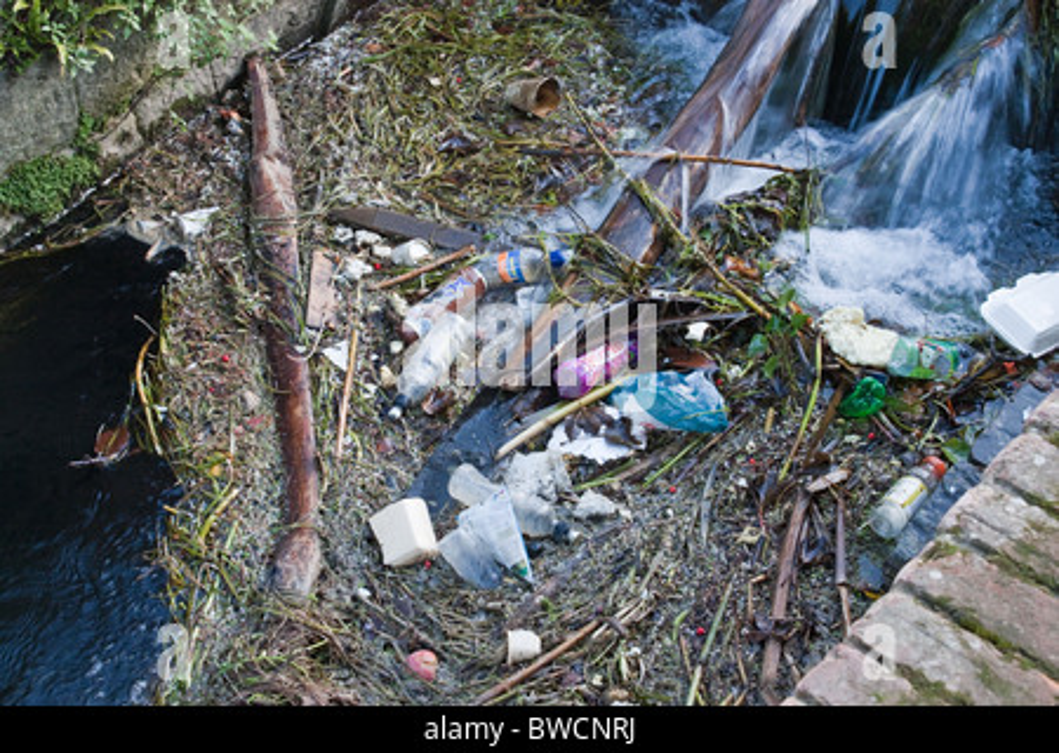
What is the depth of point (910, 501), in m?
2.721
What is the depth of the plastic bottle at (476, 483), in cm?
306.6
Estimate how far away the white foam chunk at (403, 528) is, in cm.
284.6
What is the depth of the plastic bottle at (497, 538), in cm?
282.6
